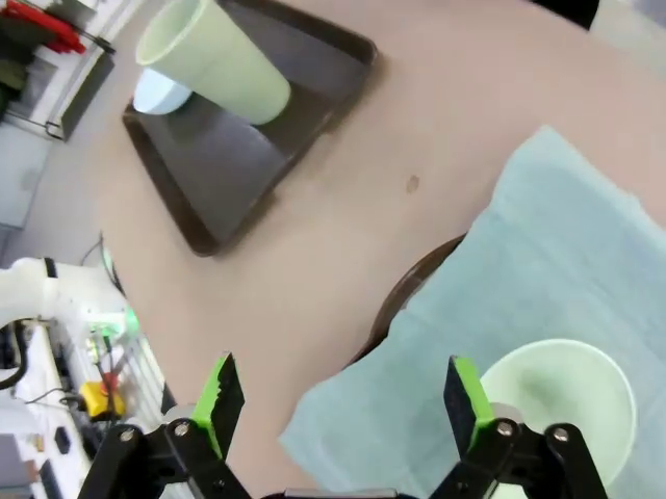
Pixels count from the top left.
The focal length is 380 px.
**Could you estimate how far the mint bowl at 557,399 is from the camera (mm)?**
203mm

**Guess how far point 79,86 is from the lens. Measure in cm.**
293.1cm

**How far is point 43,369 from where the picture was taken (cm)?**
77.8cm

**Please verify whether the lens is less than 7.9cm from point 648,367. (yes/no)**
no

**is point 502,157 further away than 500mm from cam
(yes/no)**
no

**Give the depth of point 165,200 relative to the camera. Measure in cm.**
42.5cm

